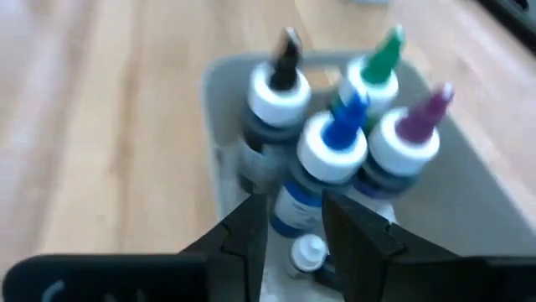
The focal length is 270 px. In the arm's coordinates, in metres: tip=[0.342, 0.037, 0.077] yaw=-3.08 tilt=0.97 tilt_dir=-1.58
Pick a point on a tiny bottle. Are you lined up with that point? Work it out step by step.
Tiny bottle: pixel (280, 88)
Going straight down, the gripper lands at: (273, 254)
Gap right in the picture ≈ -0.007 m, after correcting for the viewing angle (in raw pixels, the point is right of the landing spot)
Gap up in the picture ≈ 0.047 m
Picture right, in the arm's axes = (cos(yaw), sin(yaw)) = (cos(-3.08), sin(-3.08)) = (-0.998, -0.062)
Picture up, in the arm's axes = (-sin(yaw), cos(yaw)) = (0.062, -0.998)
Move = gap right · picture right + gap up · picture up = -0.007 · (-0.998, -0.062) + 0.047 · (0.062, -0.998) = (0.010, -0.046) m
Target = tip + move = (0.342, 0.037) + (0.010, -0.046) = (0.352, -0.009) m
Length of the move = √(0.010² + (-0.046)²) = 0.047 m
Lined up (within 0.02 m)? 0.047 ≥ 0.02, so no
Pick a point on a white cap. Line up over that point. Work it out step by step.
White cap: pixel (278, 106)
Going straight down, the gripper lands at: (273, 254)
Gap right in the picture ≈ -0.008 m
Gap up in the picture ≈ 0.041 m
Picture right, in the arm's axes = (cos(yaw), sin(yaw)) = (cos(-3.08), sin(-3.08)) = (-0.998, -0.062)
Picture up, in the arm's axes = (-sin(yaw), cos(yaw)) = (0.062, -0.998)
Move = gap right · picture right + gap up · picture up = -0.008 · (-0.998, -0.062) + 0.041 · (0.062, -0.998) = (0.011, -0.040) m
Target = tip + move = (0.342, 0.037) + (0.011, -0.040) = (0.353, -0.003) m
Length of the move = √(0.011² + (-0.040)²) = 0.041 m
Lined up before moving (within 0.02 m)? 0.041 ≥ 0.02, so no
